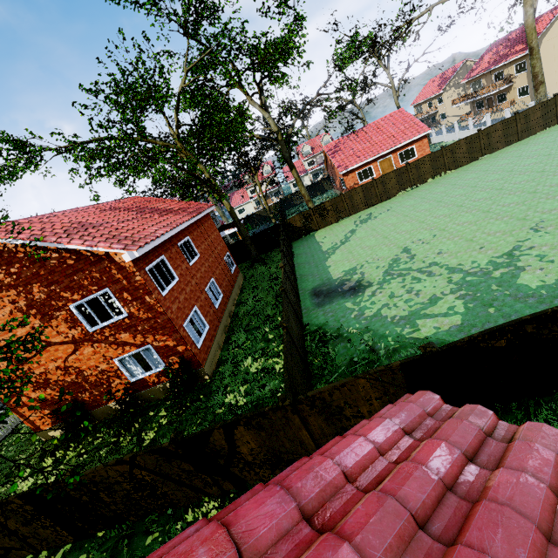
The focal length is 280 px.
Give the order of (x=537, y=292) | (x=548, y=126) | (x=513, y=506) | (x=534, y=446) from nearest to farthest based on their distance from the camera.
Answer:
(x=513, y=506)
(x=534, y=446)
(x=537, y=292)
(x=548, y=126)

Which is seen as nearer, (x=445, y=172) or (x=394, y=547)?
(x=394, y=547)

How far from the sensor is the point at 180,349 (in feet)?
41.0

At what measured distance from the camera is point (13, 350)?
5.72 m

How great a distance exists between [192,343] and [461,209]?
18.0m

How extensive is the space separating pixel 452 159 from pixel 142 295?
94.8 feet

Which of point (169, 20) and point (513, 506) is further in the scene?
point (169, 20)

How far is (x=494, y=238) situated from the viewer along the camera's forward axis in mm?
13297

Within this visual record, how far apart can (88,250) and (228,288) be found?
10382 mm

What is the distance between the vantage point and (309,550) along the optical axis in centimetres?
163

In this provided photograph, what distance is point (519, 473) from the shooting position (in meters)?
2.13

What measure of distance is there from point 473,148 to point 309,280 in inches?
842

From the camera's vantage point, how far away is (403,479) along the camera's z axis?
84.0 inches

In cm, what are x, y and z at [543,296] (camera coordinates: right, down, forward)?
(864, 56, 911)

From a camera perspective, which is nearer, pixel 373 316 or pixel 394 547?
pixel 394 547

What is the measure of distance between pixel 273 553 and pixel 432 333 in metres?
9.70

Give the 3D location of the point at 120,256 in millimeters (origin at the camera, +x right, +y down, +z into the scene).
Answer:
(-6173, -867, 10883)

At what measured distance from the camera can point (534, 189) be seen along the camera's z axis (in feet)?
52.2

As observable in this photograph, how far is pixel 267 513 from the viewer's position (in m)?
1.86

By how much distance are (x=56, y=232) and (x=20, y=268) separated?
2.04m

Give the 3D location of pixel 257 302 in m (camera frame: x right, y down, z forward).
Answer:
(-1.40, 1.51, 18.23)

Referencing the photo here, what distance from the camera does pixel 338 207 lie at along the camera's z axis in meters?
27.8

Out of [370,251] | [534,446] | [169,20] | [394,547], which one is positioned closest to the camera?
[394,547]
